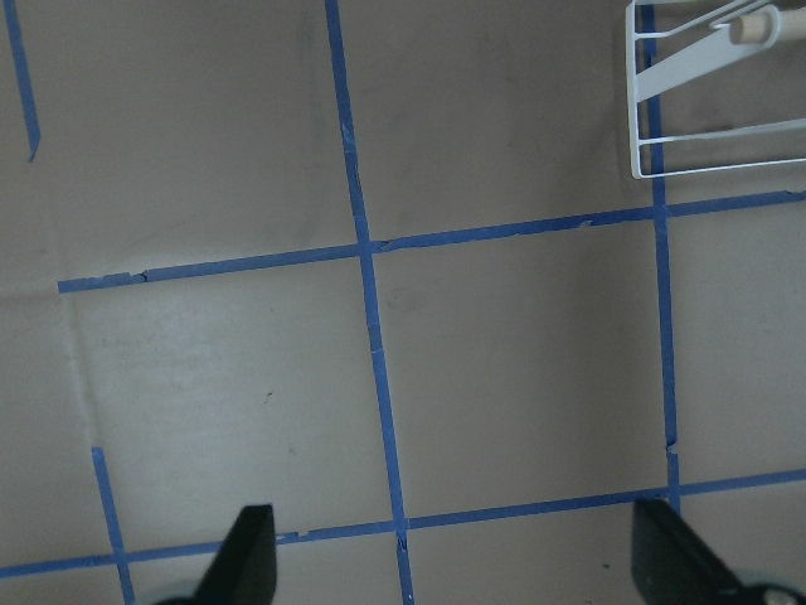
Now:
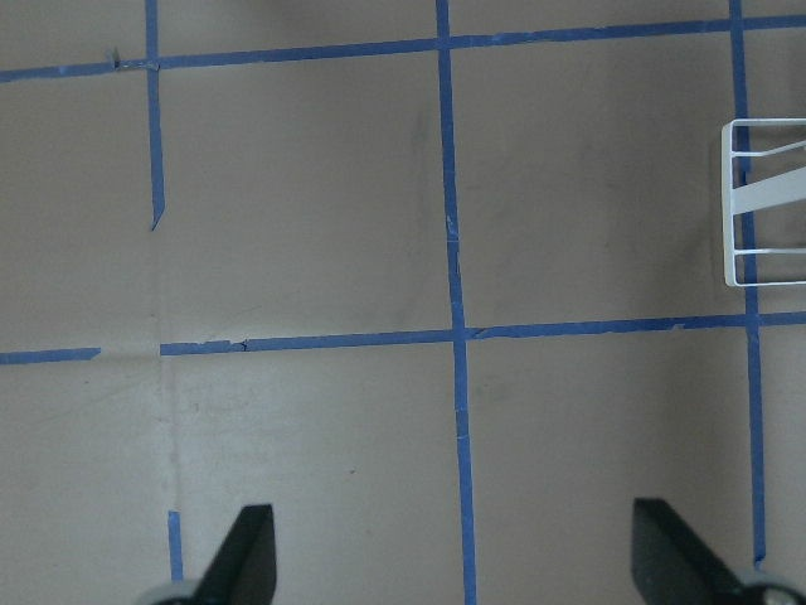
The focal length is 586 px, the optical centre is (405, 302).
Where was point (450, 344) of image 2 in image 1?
[356, 259]
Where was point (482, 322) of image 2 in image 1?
[388, 233]
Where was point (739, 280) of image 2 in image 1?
[645, 171]
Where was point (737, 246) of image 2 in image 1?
[642, 135]
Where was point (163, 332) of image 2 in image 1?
[58, 268]
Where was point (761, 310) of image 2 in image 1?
[668, 201]
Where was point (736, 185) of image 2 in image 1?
[639, 70]
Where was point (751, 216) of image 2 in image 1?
[656, 102]
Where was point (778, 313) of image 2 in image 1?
[686, 202]
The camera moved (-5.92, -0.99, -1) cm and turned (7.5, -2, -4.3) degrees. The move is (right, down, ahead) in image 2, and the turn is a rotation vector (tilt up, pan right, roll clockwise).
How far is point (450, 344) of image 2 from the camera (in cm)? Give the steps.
Match in image 1: (356, 259)
Lens distortion: small
Corrected for the turn = (356, 259) rotated by (-7.5, 2, 4.3) degrees = (377, 333)
Disparity in x = 377 - 450 = -73 px
Pixels from centre = 377 - 405 = -28 px
Depth = (focal length × move right - pixels from centre × move ahead) / disparity = (586 × (-5.92) - (-28) × (-1)) / (-73) = (-3469.12 - 28) / (-73) = -3497.12 / (-73) = 47.9 cm
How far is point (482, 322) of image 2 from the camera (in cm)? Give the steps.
Match in image 1: (388, 233)
Lens distortion: small
Corrected for the turn = (388, 233) rotated by (-7.5, 2, 4.3) degrees = (411, 310)
Disparity in x = 411 - 482 = -71 px
Pixels from centre = 411 - 405 = 6 px
Depth = (focal length × move right - pixels from centre × move ahead) / disparity = (586 × (-5.92) - 6 × (-1)) / (-71) = (-3469.12 - (-6)) / (-71) = -3463.12 / (-71) = 48.8 cm
